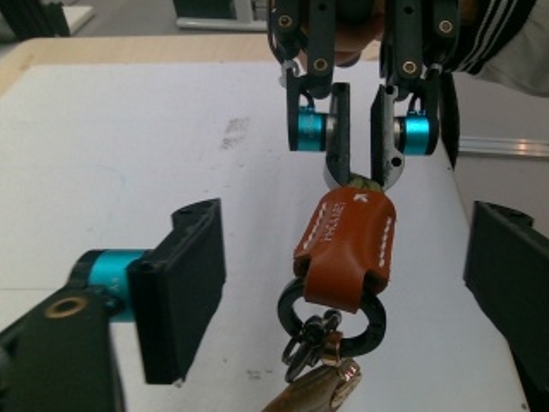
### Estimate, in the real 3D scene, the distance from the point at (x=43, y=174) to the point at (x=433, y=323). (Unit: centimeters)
37.1

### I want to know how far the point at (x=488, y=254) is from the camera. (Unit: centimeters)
8.9

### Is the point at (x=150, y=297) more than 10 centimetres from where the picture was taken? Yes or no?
no

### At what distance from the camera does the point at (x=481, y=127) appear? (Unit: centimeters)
133.4

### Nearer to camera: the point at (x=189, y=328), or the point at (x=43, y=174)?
point at (x=189, y=328)

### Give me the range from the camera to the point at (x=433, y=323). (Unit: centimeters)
24.3

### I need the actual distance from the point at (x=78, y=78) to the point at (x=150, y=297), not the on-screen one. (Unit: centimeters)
50.3

